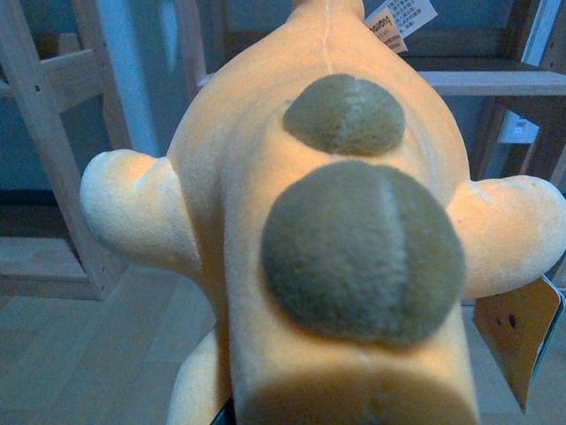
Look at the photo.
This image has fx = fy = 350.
Input: Note to self: check how much farther the point at (33, 107) is from the camera than the point at (256, 46). Answer in m.
Output: 0.489 metres.
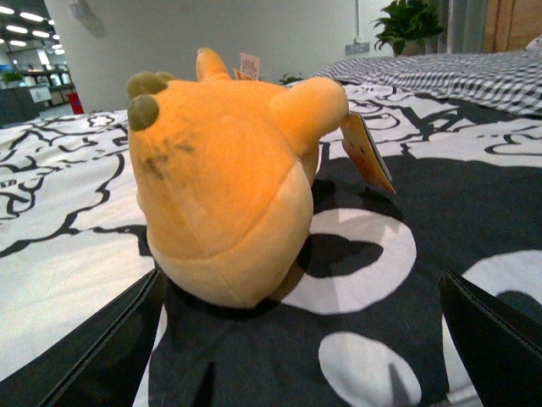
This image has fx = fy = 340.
Input: Note to self: check how much farther the point at (325, 112) is from the camera than the point at (536, 292). Answer in m.
Output: 0.058 metres.
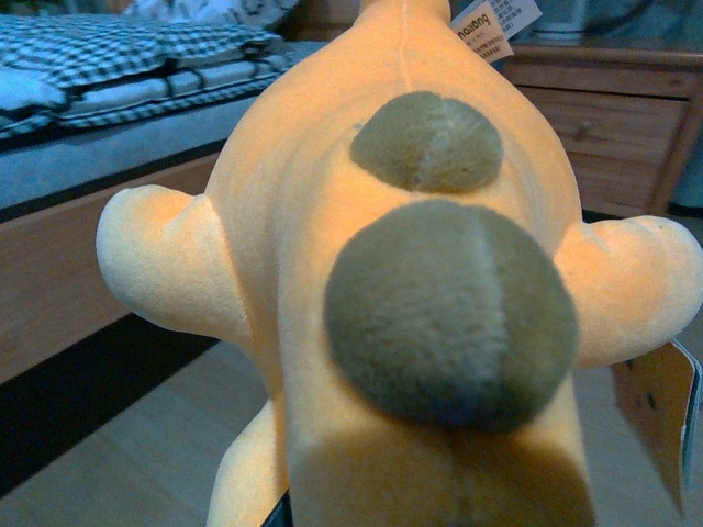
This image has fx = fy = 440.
Input: Note to self: check how much farther the point at (183, 107) is from the camera than the point at (634, 254). Answer in m.
Output: 0.546 metres.
